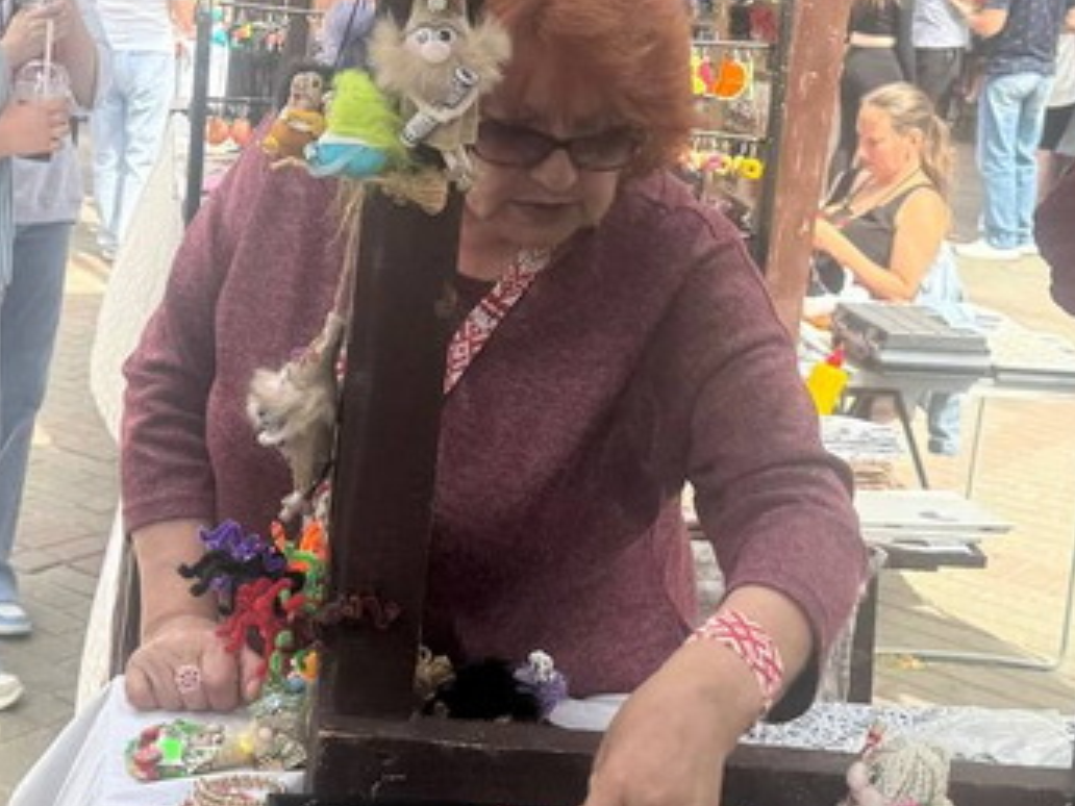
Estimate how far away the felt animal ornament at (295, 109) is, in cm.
175.4
